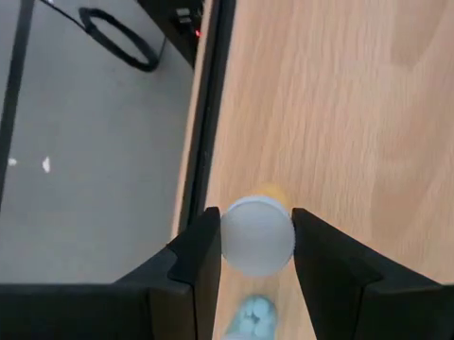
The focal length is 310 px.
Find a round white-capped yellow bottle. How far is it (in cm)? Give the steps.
Location: (256, 239)
Opposite edges: (257, 195), (257, 276)
Span in pixels = 276 − 195 = 81 px
Actual span ≈ 2.6 cm
Depth = focal length × actual span / span in pixels = 310 × 2.6 / 81 = 10.0 cm
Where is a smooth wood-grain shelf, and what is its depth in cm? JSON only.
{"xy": [379, 142], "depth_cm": 16.5}
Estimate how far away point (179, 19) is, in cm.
65.5
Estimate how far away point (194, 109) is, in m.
0.219
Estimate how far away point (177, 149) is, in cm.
111.4
